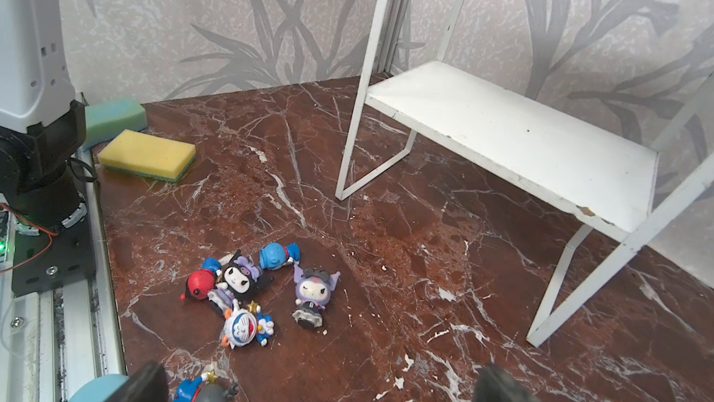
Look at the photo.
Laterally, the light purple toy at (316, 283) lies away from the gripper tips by 0.004 m to the right.
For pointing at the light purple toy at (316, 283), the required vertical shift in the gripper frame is down.
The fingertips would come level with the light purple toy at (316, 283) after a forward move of 0.212 m.
